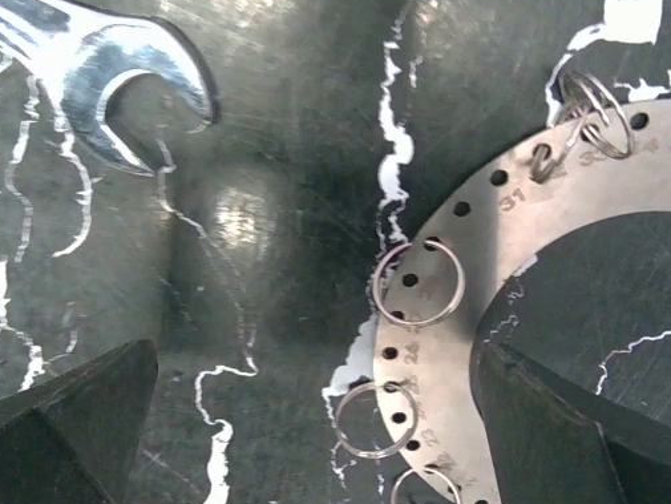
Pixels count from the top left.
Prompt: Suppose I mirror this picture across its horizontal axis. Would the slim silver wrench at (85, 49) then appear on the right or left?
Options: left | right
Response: left

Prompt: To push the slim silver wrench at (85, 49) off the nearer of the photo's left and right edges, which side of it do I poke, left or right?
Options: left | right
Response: right

